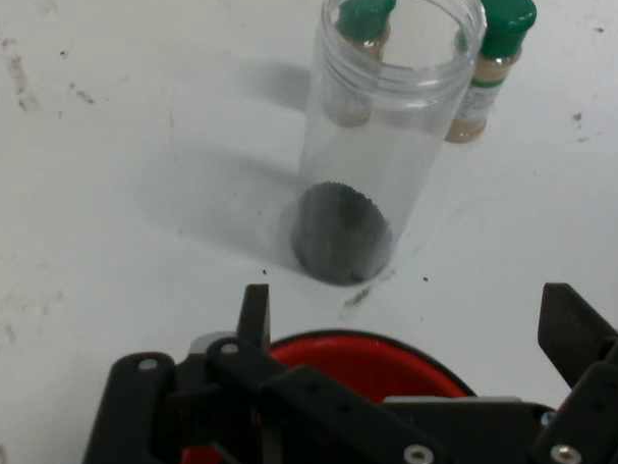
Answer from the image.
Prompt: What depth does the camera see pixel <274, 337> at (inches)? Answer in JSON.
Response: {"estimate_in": 13.8}

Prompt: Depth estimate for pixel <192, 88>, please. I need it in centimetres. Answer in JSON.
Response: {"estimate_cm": 43.5}

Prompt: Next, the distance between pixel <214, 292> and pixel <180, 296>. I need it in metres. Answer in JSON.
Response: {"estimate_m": 0.019}

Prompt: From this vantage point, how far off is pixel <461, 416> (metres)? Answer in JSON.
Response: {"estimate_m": 0.115}

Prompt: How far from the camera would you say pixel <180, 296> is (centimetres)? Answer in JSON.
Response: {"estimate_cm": 35.9}

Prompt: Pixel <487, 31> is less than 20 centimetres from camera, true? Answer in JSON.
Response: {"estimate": false}

